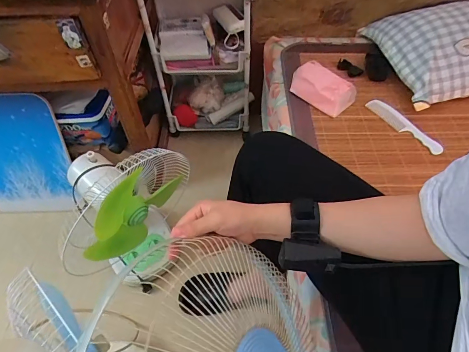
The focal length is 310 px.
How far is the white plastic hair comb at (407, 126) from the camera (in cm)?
78.8
